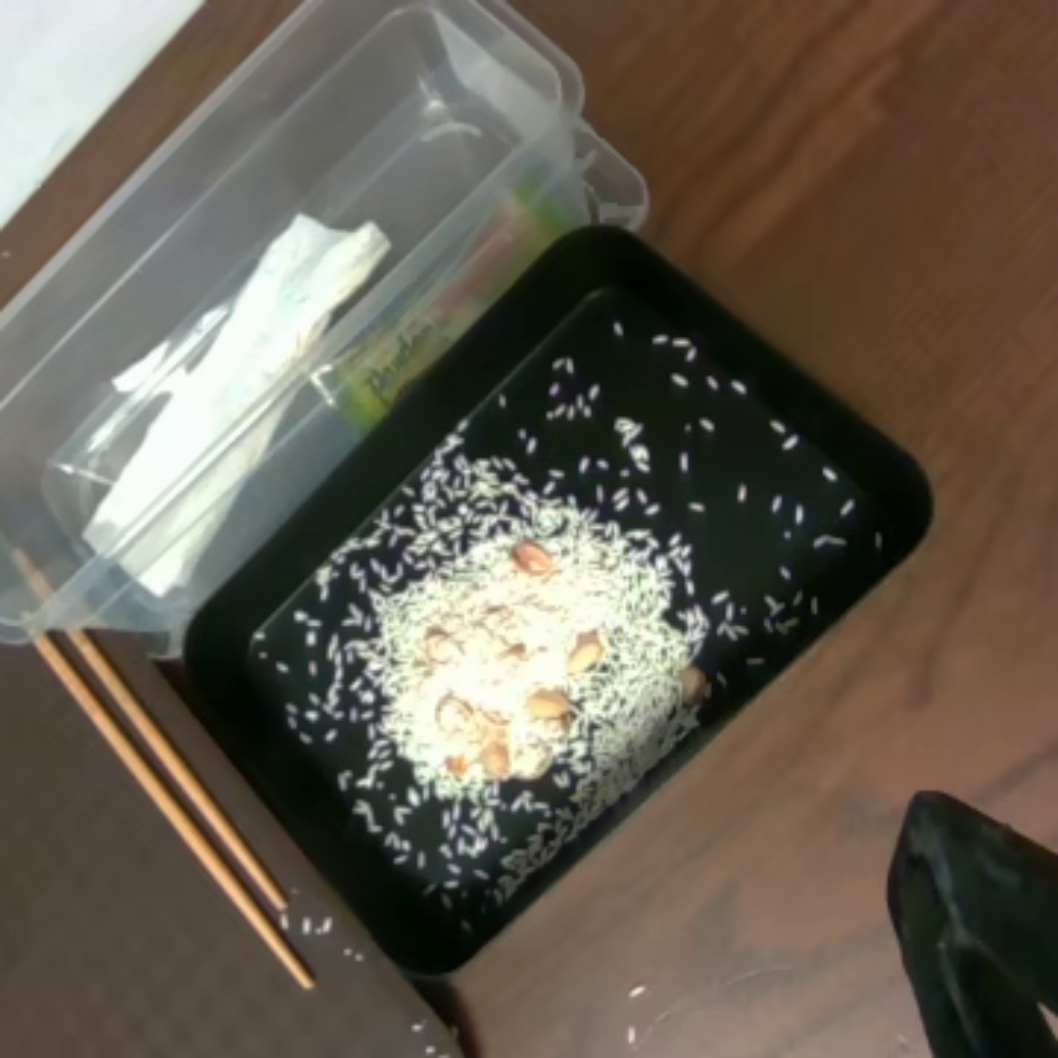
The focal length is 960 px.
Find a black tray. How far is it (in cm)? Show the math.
Location: (786, 459)
Endpoints: (282, 819), (778, 355)
Size in the image = √((778 - 282)² + (819 - 355)²) = 679 px
Actual size ≈ 28.7 cm
Depth = focal length × actual size / size in the image = 960 × 28.7 / 679 = 40.6 cm
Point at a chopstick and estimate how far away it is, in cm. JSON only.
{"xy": [80, 692], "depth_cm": 48.3}
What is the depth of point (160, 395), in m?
0.489
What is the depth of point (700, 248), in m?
0.417
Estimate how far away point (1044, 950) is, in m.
0.073
